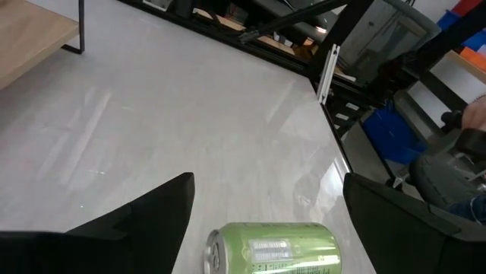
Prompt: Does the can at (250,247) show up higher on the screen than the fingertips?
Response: No

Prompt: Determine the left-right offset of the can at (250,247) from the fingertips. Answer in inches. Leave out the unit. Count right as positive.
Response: -0.2

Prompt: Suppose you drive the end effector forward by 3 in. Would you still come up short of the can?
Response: No

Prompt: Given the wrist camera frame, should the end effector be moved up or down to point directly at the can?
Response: down

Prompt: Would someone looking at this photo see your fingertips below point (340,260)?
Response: No

